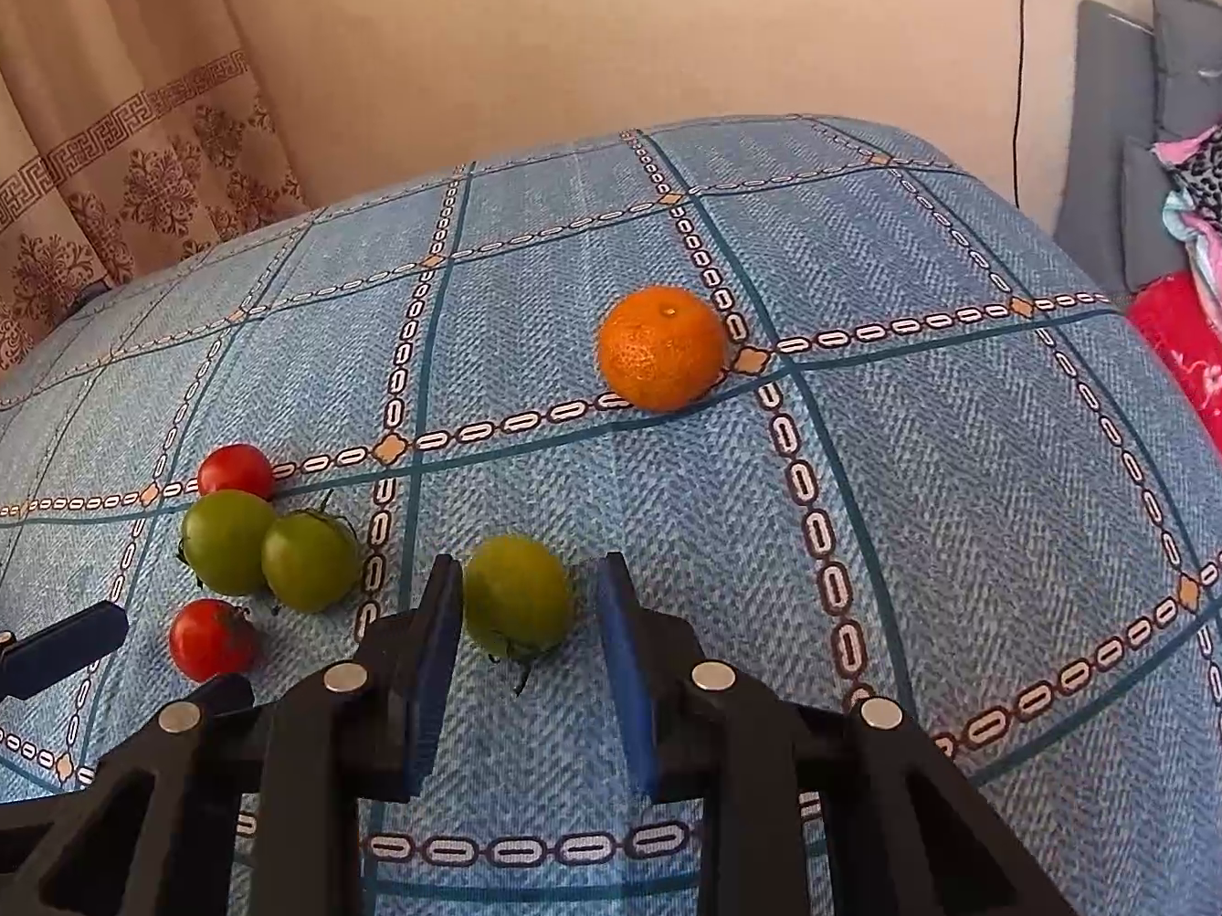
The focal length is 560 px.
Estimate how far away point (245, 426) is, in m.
0.22
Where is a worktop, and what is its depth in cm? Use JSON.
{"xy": [944, 518], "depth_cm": 11.8}
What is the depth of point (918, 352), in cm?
15.5
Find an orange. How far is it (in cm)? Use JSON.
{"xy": [662, 357], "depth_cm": 15.5}
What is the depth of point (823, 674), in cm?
10.6
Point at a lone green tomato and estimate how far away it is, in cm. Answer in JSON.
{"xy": [517, 594], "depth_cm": 11.6}
